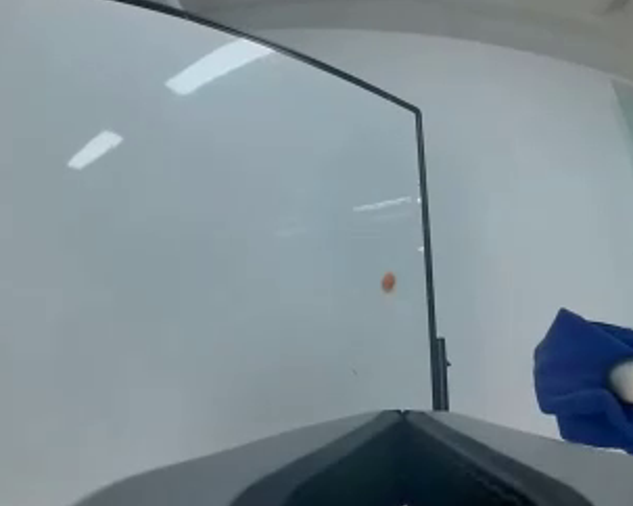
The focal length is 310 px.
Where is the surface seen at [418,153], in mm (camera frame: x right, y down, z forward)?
(253, -260, 761)

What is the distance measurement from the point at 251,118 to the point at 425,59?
1.138 meters

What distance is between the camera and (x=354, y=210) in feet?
2.062

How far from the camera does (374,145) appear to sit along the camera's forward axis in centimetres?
69.4

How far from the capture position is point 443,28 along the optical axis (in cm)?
138.4

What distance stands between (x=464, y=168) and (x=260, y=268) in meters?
0.967

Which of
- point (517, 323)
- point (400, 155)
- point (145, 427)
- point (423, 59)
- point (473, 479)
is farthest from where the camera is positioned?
point (423, 59)

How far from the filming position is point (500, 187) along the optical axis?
3.580 feet

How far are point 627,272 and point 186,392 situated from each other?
162.1 centimetres

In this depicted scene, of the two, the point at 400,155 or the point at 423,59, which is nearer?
the point at 400,155

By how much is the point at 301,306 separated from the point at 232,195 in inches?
8.41

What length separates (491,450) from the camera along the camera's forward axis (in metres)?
0.066

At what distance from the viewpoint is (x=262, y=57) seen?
59.5cm

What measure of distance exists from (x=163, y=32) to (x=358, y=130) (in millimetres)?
429

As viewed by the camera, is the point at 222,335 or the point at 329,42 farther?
the point at 329,42

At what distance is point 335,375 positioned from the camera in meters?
0.542

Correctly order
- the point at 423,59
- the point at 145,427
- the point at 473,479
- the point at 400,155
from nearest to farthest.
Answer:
1. the point at 473,479
2. the point at 145,427
3. the point at 400,155
4. the point at 423,59

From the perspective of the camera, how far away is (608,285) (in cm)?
95.0

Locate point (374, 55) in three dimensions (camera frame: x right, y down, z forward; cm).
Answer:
(22.6, -92.0, 131.9)

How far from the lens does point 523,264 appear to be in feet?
3.321

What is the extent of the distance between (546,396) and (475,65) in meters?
1.578

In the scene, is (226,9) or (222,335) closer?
(222,335)

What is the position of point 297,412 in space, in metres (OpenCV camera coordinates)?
(-0.040, 0.262, 0.501)
